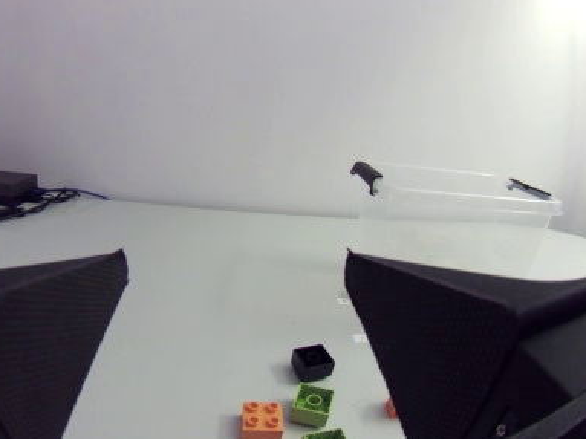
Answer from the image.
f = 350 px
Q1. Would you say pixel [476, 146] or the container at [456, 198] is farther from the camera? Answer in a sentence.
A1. Depth comparison of pixel [476, 146] and the container at [456, 198]: the farther is pixel [476, 146].

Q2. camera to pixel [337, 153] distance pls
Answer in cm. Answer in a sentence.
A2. The estimated depth of pixel [337, 153] from the camera is 79.8 cm.

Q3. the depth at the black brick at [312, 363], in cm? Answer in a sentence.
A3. Relative to the camera, the black brick at [312, 363] sits at a depth of 31.7 cm.

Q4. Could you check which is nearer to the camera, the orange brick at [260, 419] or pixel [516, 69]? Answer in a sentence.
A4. Of the orange brick at [260, 419] and pixel [516, 69], the camera is closer to the orange brick at [260, 419].

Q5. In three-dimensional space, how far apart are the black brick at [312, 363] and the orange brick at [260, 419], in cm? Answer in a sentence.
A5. The actual distance between the black brick at [312, 363] and the orange brick at [260, 419] is close to 8.8 cm.

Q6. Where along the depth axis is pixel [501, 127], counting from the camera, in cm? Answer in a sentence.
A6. In this image, the depth of pixel [501, 127] is roughly 83.3 cm.

